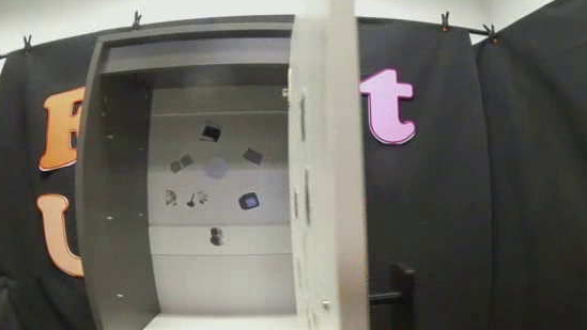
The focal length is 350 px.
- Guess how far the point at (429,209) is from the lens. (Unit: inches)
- The point at (429,209) sits about 38.0 inches away.
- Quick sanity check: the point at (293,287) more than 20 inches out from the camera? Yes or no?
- Yes.
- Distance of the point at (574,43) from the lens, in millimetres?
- Its depth is about 700 millimetres.
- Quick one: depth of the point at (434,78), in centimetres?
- Around 103.6 centimetres.
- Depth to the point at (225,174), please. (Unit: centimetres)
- Close to 79.8 centimetres.
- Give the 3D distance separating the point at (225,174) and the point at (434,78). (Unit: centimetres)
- About 73.7 centimetres, straight-line.
